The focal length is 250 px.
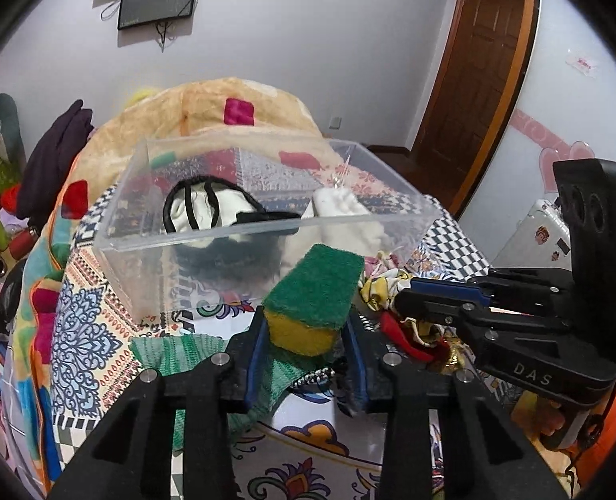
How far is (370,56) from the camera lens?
1300 mm

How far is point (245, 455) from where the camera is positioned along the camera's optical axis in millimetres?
101

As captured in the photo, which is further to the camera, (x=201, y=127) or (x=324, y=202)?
(x=201, y=127)

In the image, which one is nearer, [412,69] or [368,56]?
[368,56]

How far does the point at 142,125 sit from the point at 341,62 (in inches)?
55.28

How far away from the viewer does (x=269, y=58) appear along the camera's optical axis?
1.102 meters

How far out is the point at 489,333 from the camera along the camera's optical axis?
0.083 m

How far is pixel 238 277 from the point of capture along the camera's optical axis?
15.5 centimetres

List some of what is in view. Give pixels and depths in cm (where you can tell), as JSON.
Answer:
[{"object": "green-and-yellow sponge", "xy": [315, 296], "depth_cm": 11.3}, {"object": "white cloth", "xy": [339, 208], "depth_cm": 21.7}, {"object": "clear plastic bin", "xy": [123, 248]}, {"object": "green mesh cloth", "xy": [179, 348]}, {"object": "folded blanket", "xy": [235, 100], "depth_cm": 54.9}]

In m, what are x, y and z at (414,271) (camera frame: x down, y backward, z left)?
(0.023, -0.241, -0.112)

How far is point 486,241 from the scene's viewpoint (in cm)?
104.1

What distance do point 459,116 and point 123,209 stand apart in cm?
215.3

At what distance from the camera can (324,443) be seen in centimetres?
11.5

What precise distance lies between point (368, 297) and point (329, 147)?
0.681 feet

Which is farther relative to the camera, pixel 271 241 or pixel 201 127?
pixel 201 127

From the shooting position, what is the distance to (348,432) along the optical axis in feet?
0.400

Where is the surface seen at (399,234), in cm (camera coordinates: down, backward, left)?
(-1.2, -18.9, -7.4)

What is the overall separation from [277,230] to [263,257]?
0.079ft
